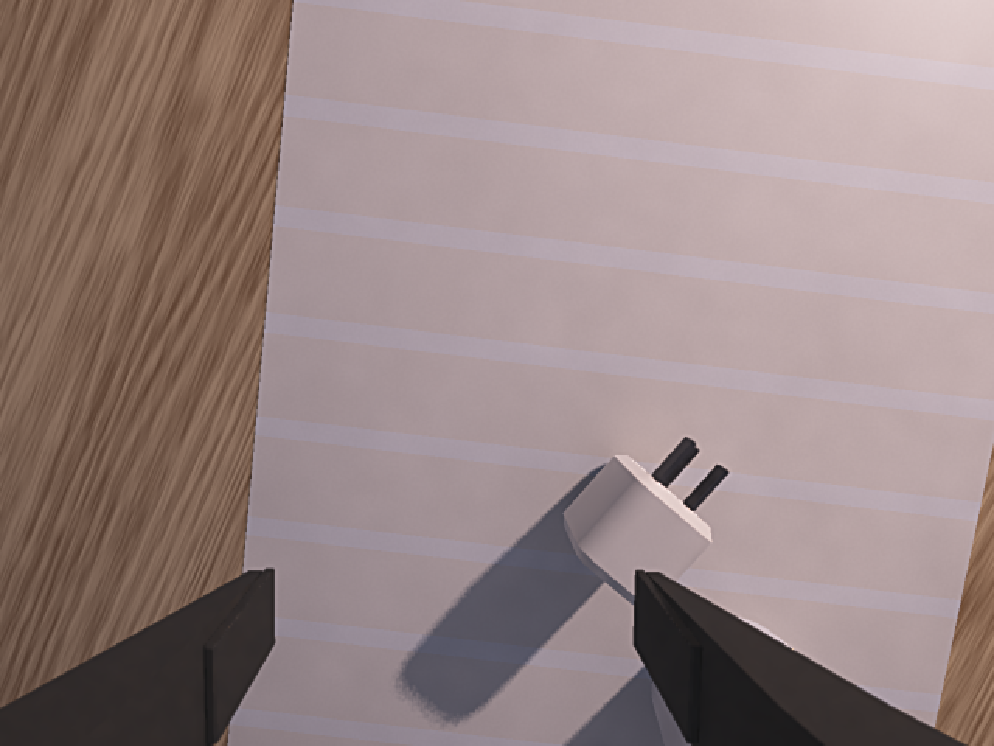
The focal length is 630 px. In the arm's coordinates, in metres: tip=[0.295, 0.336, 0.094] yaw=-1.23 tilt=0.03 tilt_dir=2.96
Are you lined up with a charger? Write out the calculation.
Charger: at (640, 519)
Where the gripper would land: (459, 512)
Error right in the picture ≈ 0.049 m
Error up in the picture ≈ 0.010 m
Picture right, in the arm's axes = (cos(yaw), sin(yaw)) = (cos(-1.23), sin(-1.23)) = (0.334, -0.942)
Picture up, in the arm's axes = (-sin(yaw), cos(yaw)) = (0.942, 0.334)
Move = error right × picture right + error up × picture up = 0.049 × (0.334, -0.942) + 0.010 × (0.942, 0.334) = (0.026, -0.043) m
New position = tip + move = (0.295, 0.336) + (0.026, -0.043) = (0.321, 0.293) m
Length of the move = √(0.026² + (-0.043)²) = 0.050 m
Lined up (within 0.02 m)? 0.050 ≥ 0.02, so no
